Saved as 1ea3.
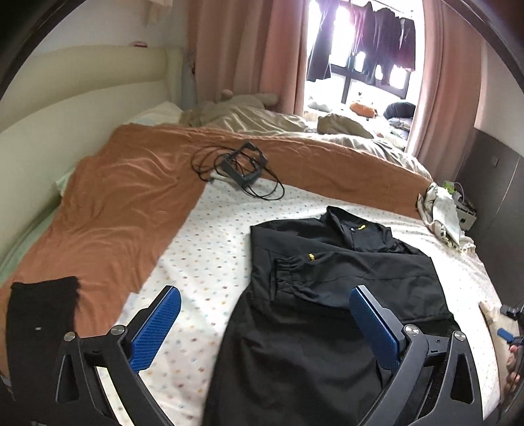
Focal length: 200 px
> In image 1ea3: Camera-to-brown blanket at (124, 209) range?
46.8 cm
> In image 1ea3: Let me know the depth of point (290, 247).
45.9 cm
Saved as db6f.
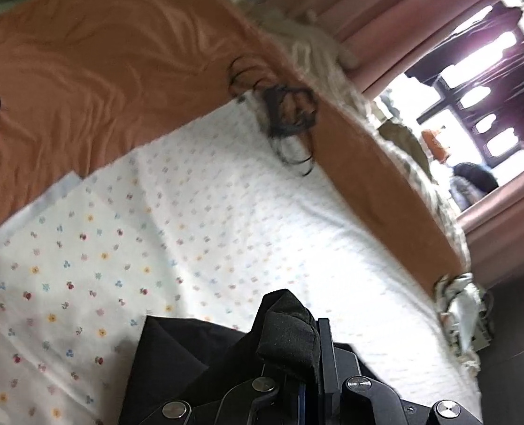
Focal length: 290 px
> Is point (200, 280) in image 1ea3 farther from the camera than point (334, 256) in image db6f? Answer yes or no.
no
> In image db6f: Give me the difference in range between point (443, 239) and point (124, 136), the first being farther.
47.7 cm
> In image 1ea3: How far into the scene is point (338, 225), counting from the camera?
51.0 cm
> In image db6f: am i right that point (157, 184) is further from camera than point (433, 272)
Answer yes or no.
no
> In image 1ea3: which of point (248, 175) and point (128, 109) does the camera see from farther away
point (128, 109)
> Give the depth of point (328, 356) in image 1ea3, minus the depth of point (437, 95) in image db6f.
-169.2 cm
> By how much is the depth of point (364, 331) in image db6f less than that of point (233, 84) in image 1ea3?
69.1 cm
